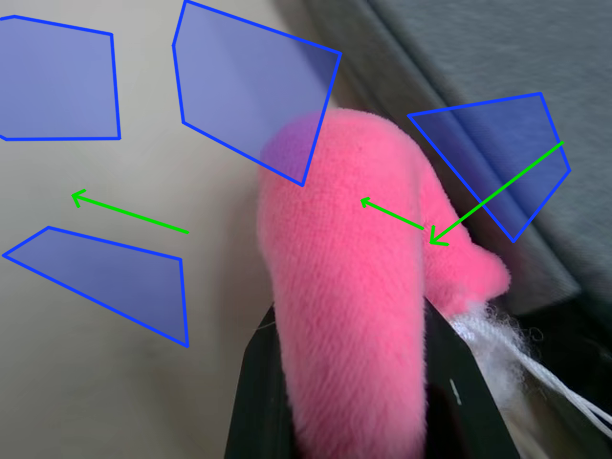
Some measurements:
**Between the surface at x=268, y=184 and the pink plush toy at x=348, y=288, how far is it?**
around 1.0 inches

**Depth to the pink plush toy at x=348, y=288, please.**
around 2.2 inches

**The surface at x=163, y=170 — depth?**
around 4.6 inches

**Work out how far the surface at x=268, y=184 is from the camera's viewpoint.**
around 2.8 inches

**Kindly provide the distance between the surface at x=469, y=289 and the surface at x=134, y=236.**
around 3.5 inches

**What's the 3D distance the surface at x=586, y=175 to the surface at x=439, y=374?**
around 2.9 inches

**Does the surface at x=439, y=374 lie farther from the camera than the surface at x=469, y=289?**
no

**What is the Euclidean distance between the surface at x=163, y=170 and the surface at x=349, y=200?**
around 3.0 inches

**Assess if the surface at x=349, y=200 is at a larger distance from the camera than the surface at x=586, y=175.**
no

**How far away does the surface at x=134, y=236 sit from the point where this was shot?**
around 4.1 inches

